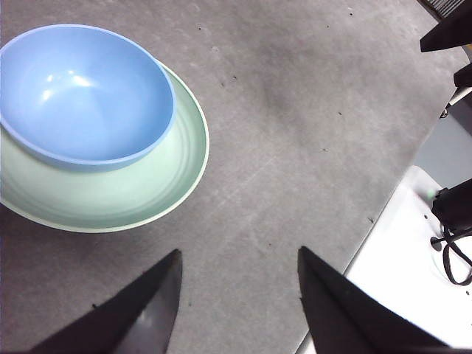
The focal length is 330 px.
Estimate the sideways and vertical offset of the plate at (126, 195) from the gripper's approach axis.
Move 0.099 meters left and 0.043 meters down.
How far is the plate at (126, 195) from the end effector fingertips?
Estimated at 0.191 meters.
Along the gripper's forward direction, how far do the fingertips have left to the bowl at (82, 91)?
0.202 meters in the pointing direction.
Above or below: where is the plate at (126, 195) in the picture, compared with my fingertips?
The plate at (126, 195) appears above the fingertips in the picture.
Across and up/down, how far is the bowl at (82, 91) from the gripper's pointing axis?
The gripper should go 0.143 meters left and 0.038 meters up.
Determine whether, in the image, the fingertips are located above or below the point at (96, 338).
In the image, the fingertips are above the point at (96, 338).
